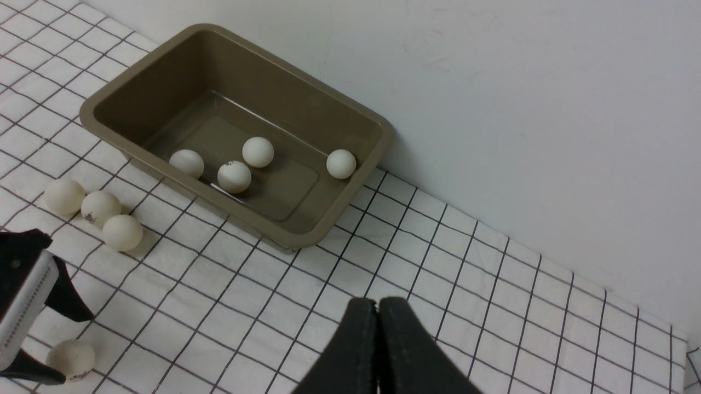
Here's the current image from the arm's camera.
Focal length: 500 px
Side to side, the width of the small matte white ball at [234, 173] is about 39 millimetres.
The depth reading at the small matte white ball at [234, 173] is 599 millimetres.
